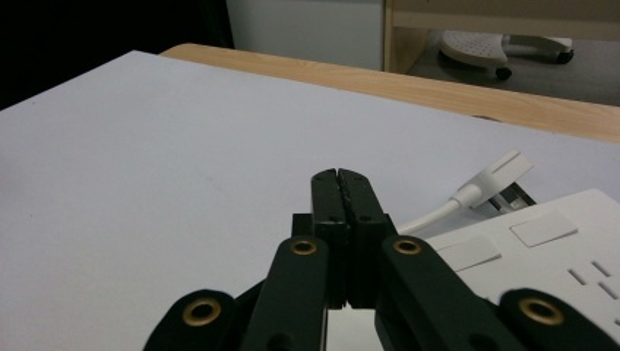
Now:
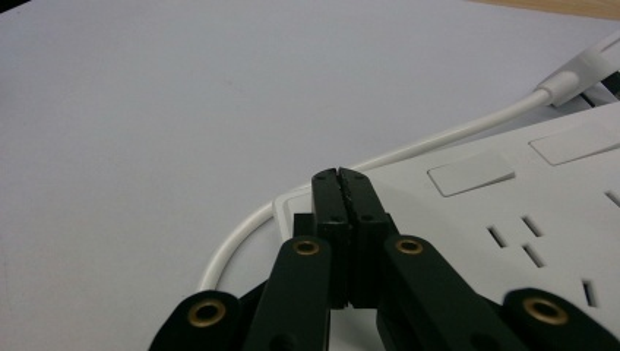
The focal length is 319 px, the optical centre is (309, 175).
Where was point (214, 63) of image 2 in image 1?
[197, 159]
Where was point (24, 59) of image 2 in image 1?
[33, 150]
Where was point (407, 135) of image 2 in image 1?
hidden
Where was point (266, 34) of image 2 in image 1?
[244, 131]
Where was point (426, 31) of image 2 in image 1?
[377, 132]
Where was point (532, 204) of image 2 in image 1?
hidden
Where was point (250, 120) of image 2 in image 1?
[223, 216]
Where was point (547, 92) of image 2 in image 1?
[457, 202]
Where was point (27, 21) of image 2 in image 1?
[39, 112]
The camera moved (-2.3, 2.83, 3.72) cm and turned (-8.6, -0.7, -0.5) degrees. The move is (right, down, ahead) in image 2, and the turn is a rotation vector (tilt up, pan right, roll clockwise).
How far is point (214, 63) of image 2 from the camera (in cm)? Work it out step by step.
Same point in image 1: (197, 159)
Lens distortion: small
Corrected for the turn = (197, 159) rotated by (8.6, 0.7, 0.5) degrees = (200, 109)
Shift in y = 109 − 63 = 46 px
Pixels from centre = 109 − 175 = -66 px
Depth = (focal length × move down − pixels from centre × move ahead) / shift = (319 × 2.83 − (-66) × 3.72) / 46 = (902.77 − (-245.52)) / 46 = 1148.29 / 46 = 25.0 cm
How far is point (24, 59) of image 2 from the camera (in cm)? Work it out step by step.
Same point in image 1: (33, 150)
Lens distortion: small
Corrected for the turn = (33, 150) rotated by (8.6, 0.7, 0.5) degrees = (34, 99)
Shift in y = 99 − 59 = 40 px
Pixels from centre = 99 − 175 = -76 px
Depth = (focal length × move down − pixels from centre × move ahead) / shift = (319 × 2.83 − (-76) × 3.72) / 40 = (902.77 − (-282.72)) / 40 = 1185.49 / 40 = 29.6 cm
